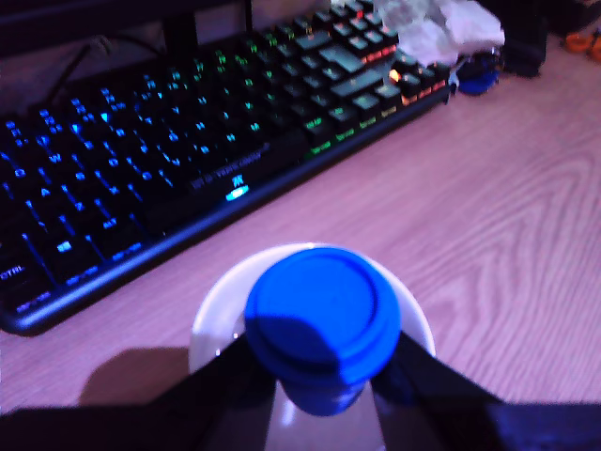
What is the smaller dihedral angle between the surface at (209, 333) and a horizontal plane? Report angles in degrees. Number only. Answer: 64
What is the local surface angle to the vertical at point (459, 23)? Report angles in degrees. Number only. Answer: 74
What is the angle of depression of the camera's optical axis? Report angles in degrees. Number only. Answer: 50
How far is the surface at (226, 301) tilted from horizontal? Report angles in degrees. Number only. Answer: 69
